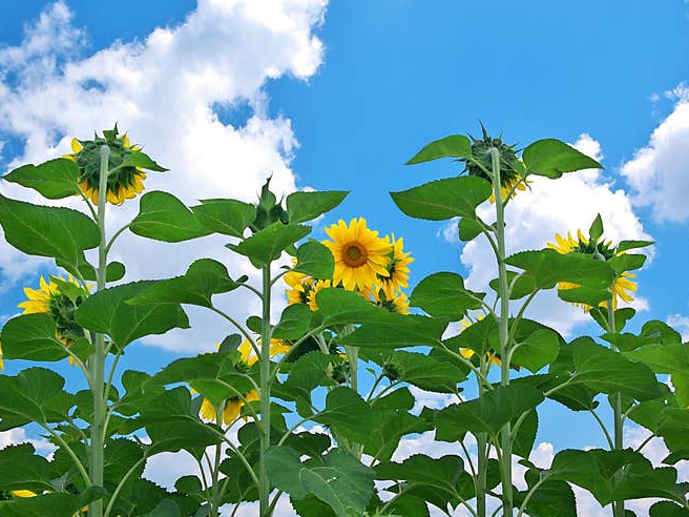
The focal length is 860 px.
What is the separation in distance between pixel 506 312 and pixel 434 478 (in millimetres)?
500

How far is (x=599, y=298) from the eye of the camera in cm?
263

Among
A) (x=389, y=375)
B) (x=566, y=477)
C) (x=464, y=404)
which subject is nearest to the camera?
(x=464, y=404)

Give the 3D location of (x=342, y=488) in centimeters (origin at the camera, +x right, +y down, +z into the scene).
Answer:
(0, 50, 188)

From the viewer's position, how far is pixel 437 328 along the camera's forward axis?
2.26 meters

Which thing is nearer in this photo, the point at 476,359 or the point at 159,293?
the point at 159,293

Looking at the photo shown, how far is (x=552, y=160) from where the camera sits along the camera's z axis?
2442 mm

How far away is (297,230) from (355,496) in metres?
0.62

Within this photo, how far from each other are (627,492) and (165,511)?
128 centimetres

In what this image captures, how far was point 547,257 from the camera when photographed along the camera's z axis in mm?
2201

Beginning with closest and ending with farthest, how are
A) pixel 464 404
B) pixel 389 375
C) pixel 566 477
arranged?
pixel 464 404 < pixel 566 477 < pixel 389 375

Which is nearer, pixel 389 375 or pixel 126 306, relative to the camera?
pixel 126 306

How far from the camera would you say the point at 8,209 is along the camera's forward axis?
2.18m

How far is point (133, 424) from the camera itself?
2.38m

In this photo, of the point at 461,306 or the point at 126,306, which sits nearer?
the point at 126,306

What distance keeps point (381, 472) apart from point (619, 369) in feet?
2.23

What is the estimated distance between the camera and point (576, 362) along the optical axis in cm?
224

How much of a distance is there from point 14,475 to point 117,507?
1.48 ft

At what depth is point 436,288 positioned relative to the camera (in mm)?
2490

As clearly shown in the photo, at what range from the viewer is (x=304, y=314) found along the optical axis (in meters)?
2.26

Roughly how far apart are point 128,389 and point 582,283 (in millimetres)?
1300

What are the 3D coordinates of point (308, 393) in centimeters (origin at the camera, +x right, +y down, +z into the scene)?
(-10, 39, 245)

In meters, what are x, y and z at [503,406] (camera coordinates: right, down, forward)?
(0.38, 0.35, 2.04)
